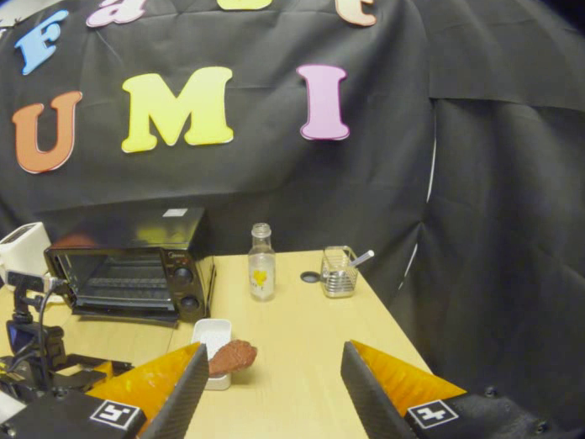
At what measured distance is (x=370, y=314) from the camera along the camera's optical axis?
0.542 meters

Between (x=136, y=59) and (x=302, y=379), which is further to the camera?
(x=136, y=59)

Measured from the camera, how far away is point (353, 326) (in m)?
0.506

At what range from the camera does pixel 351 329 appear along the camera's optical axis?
0.498m

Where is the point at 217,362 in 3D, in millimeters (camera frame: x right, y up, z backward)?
(-105, -232, -325)

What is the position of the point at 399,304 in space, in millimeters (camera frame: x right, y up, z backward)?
(489, -420, -1087)

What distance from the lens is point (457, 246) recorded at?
2.620ft

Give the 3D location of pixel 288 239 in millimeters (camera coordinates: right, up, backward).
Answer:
(-12, -76, -916)

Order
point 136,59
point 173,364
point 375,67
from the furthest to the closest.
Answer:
point 375,67 → point 136,59 → point 173,364

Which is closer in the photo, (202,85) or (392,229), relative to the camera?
(202,85)

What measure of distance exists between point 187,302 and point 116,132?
65.0cm

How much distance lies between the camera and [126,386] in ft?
0.246

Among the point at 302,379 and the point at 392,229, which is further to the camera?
the point at 392,229

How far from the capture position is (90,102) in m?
0.616

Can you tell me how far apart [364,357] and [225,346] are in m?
0.297

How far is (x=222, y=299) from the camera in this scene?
0.583 m

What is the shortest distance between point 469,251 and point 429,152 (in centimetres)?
43.8

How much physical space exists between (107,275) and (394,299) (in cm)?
112.1

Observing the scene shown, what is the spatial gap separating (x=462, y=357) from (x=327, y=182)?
84.3 centimetres

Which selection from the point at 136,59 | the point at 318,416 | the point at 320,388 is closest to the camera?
the point at 318,416

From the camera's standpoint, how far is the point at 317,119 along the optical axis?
2.663 feet

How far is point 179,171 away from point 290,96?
444 mm

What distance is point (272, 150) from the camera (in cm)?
82.1
